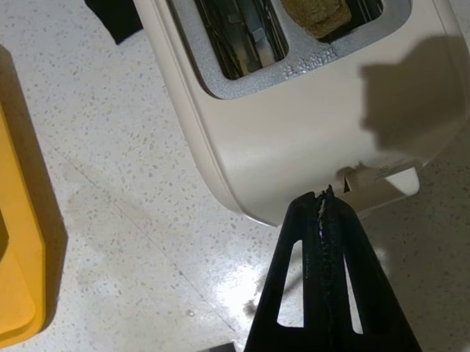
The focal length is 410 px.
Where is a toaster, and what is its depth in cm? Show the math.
Pixel: (312, 114)
Edges: (176, 112), (469, 112)
Apparent span = 469 - 176 = 293 px
Actual span: about 12.7 cm
Distance = focal length * actual span / apparent span = 410 * 12.7 / 293 = 17.8 cm
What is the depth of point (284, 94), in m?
0.170
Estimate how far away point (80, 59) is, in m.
0.363
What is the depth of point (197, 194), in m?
0.352
